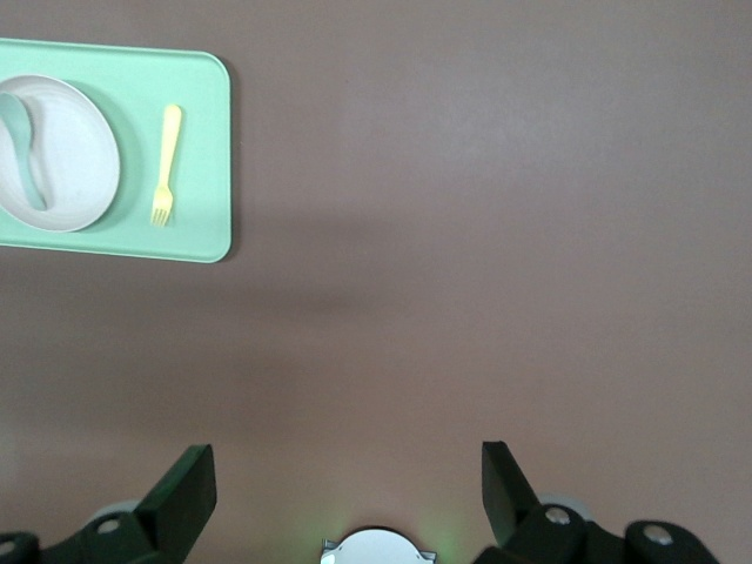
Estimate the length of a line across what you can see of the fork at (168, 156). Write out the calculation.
True size ~ 16.0 cm
Edge pixels: (159, 226), (175, 105)
Size in the image = sqrt((175 - 159)**2 + (226 - 105)**2) = 122 px
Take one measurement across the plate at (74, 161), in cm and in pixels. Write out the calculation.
True size ~ 19.5 cm
Edge pixels: (59, 80), (59, 230)
Size in the image = 230 - 80 = 150 px
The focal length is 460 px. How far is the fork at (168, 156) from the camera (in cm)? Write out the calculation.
Depth = focal length * true size / size in the image = 460 * 16.0 / 122 = 60.3 cm
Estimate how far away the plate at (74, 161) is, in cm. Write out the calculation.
Depth = focal length * true size / size in the image = 460 * 19.5 / 150 = 59.8 cm
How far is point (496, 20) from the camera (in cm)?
53.1
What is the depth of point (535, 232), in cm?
58.9
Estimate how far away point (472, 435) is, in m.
0.67
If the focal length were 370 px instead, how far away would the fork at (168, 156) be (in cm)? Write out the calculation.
Depth = focal length * true size / size in the image = 370 * 16.0 / 122 = 48.5 cm
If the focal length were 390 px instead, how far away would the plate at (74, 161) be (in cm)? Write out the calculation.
Depth = focal length * true size / size in the image = 390 * 19.5 / 150 = 50.7 cm
